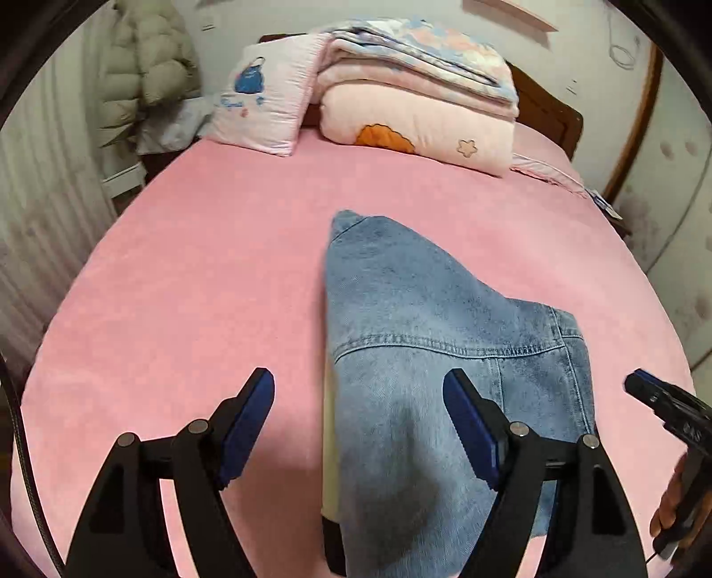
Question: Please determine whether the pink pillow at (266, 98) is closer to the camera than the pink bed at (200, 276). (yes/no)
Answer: no

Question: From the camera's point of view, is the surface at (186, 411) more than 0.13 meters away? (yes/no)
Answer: yes

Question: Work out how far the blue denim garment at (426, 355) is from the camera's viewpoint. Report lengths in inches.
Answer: 7.9 inches

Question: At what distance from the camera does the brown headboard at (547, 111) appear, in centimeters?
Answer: 95.2 centimeters

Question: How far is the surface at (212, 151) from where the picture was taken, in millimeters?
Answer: 643 millimeters

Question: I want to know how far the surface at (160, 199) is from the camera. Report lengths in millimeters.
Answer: 470 millimeters

